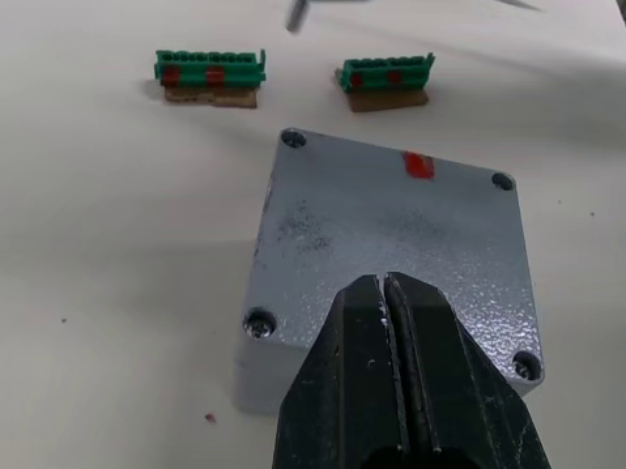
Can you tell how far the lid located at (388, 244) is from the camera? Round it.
~14 cm.
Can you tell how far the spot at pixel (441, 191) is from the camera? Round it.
~15 cm.
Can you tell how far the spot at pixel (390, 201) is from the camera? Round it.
~15 cm.
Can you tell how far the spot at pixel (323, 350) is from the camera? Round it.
~8 cm.
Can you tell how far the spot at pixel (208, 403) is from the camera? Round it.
~14 cm.
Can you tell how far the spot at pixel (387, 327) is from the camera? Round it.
~8 cm.
